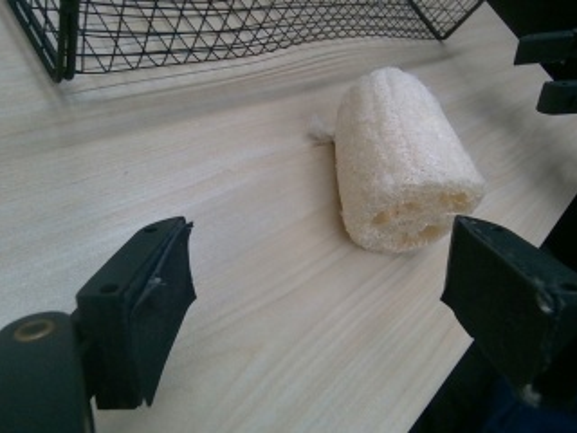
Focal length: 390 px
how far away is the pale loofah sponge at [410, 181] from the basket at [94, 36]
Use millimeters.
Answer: Around 165 millimeters, point to point.
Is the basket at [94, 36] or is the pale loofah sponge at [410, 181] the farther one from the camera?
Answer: The basket sits farther back.
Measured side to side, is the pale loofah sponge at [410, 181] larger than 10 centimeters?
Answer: no
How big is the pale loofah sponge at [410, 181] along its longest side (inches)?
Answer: Maybe 3.5 inches.
